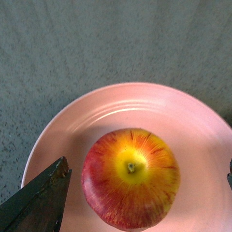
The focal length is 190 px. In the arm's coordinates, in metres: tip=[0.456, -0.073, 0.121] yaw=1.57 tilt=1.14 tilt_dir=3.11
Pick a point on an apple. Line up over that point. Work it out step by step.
Apple: pixel (131, 178)
Where the gripper would land: (139, 174)
Gap right in the image ≈ -0.005 m
Gap up in the image ≈ -0.002 m
Image right, in the arm's axes = (cos(yaw), sin(yaw)) = (cos(1.57), sin(1.57)) = (0.001, 1.000)
Image up, in the arm's axes = (-sin(yaw), cos(yaw)) = (-1.000, 0.001)
Move = gap right × image right + gap up × image up = -0.005 × (0.001, 1.000) + (-0.002) × (-1.000, 0.001) = (0.002, -0.005) m
Target = tip + move = (0.456, -0.073) + (0.002, -0.005) = (0.458, -0.078) m
Distance to move = √(0.002² + (-0.005)²) = 0.005 m
Already lined up (within 0.02 m)? 0.005 < 0.02, so yes
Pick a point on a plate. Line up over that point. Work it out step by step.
Plate: pixel (191, 145)
Where the gripper would land: (139, 174)
Gap right in the image ≈ 0.063 m
Gap up in the image ≈ 0.051 m
Image right, in the arm's axes = (cos(yaw), sin(yaw)) = (cos(1.57), sin(1.57)) = (0.001, 1.000)
Image up, in the arm's axes = (-sin(yaw), cos(yaw)) = (-1.000, 0.001)
Move = gap right × image right + gap up × image up = 0.063 × (0.001, 1.000) + 0.051 × (-1.000, 0.001) = (-0.051, 0.063) m
Target = tip + move = (0.456, -0.073) + (-0.051, 0.063) = (0.405, -0.010) m
Distance to move = √((-0.051)² + 0.063²) = 0.081 m
Already lined up (within 0.02 m)? 0.081 ≥ 0.02, so no
